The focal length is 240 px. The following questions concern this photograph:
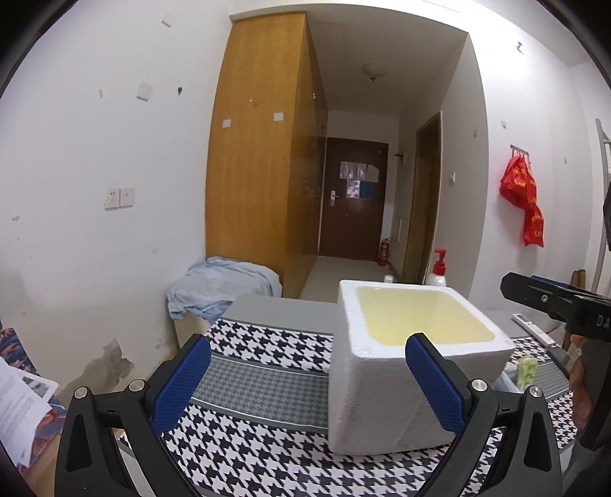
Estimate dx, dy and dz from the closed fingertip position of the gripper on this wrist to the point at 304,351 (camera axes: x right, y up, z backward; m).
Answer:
(-0.006, -0.124, -0.291)

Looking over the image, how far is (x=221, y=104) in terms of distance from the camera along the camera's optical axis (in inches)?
50.17

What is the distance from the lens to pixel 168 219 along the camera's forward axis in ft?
3.701

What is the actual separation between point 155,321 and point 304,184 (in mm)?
1606

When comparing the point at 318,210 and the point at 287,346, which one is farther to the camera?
the point at 318,210

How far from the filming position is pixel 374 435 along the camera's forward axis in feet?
0.643

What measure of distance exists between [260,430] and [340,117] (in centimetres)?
423.7

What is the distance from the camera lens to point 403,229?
3.003 meters

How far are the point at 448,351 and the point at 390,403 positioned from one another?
0.071 meters

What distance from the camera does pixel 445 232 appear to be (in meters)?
1.771

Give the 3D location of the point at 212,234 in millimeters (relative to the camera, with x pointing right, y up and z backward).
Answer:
(-662, 221, -1548)

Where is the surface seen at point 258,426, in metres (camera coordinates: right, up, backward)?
(-0.063, -0.207, -0.247)

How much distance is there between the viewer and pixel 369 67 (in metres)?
1.784

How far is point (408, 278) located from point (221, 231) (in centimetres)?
233.8

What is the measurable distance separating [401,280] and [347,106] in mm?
2818

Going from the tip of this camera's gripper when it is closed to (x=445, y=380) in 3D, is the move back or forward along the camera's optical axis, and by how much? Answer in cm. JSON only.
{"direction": "back", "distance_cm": 6.1}

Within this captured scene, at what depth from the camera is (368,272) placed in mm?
3382

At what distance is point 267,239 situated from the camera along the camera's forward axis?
1.504 m

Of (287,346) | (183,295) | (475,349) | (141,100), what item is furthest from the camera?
(183,295)

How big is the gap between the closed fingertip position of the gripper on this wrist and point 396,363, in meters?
0.089

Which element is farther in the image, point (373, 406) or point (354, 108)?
point (354, 108)

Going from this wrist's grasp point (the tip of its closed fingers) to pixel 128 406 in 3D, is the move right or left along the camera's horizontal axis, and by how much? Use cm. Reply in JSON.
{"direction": "left", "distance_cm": 5.8}

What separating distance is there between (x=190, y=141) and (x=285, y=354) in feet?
4.503

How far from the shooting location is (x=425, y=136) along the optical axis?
87.91 inches

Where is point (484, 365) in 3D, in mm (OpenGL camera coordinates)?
(169, -95, -162)

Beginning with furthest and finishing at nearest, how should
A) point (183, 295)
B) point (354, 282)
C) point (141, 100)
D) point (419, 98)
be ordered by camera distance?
point (419, 98)
point (183, 295)
point (141, 100)
point (354, 282)
